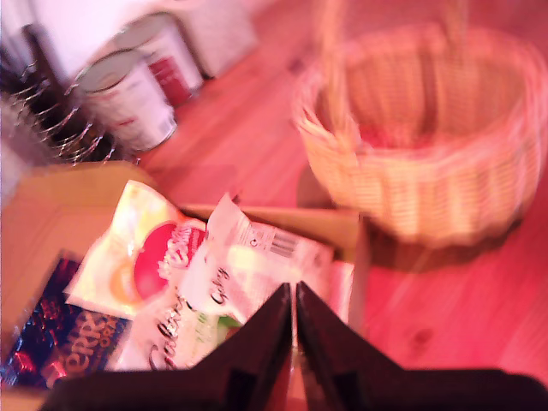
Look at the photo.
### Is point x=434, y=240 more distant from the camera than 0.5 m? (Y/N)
N.

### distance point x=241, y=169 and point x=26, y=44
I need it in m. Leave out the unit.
0.311

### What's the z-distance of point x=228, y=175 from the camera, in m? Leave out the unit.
0.521

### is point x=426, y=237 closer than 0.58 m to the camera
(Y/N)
Y.

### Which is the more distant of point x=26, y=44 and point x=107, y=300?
point x=26, y=44

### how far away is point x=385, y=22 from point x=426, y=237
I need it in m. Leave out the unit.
0.447

